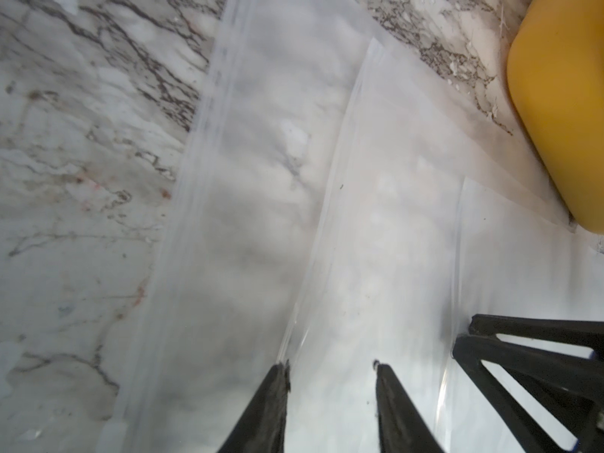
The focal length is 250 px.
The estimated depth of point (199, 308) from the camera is 10 cm.
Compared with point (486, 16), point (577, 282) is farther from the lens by 5 cm.
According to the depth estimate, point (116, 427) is 9 cm from the camera.
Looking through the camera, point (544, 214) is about 22 cm away.
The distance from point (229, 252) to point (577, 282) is 36 cm.
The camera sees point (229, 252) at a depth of 11 cm.
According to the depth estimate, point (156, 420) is 10 cm from the camera.
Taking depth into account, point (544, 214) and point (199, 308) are 30 cm apart.
